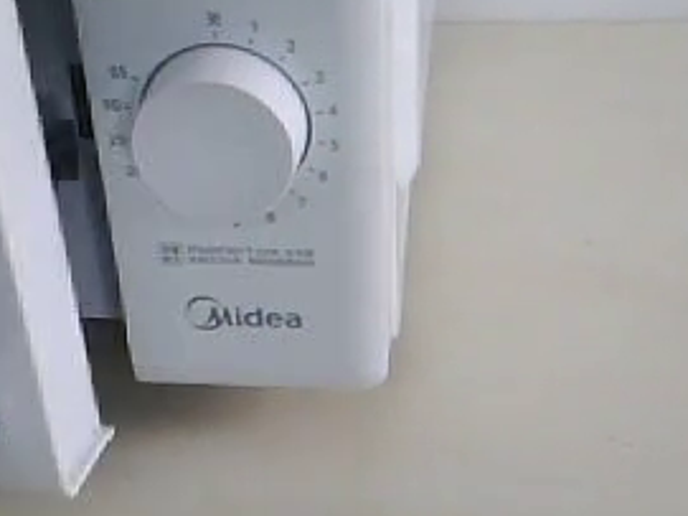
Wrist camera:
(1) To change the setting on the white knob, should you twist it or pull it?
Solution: Twist
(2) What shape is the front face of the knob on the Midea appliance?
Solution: The front face of the knob is round.
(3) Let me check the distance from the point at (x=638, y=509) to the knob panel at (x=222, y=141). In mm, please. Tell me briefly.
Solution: My estimate is 162 mm.
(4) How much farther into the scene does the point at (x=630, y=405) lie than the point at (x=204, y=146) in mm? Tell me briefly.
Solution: The gap is 75 mm.
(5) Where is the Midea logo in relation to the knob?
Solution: Below the knob
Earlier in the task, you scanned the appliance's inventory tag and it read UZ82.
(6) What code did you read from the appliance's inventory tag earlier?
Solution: UZ82
